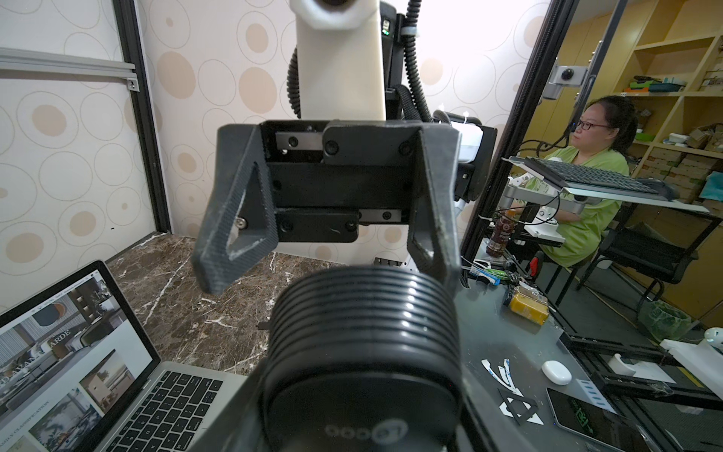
How far away does point (254, 426) sit from the point where this was shot? Use a full sentence. Point (254, 426) appears at a camera distance of 69 millimeters.
Tell me: point (100, 31) or point (576, 142), which is nearer the camera? Use a full sentence. For point (100, 31) versus point (576, 142), closer to the camera is point (100, 31).
Which is farther from the spot the photo was taken from, point (513, 351) or point (434, 165)? Use a full sentence. In terms of distance to the camera, between point (513, 351) and point (434, 165) the larger belongs to point (513, 351).
For this photo, is point (629, 405) or point (365, 32) closer to the camera? Use a full sentence. Weighing point (629, 405) against point (365, 32) for camera distance, the nearer is point (365, 32).
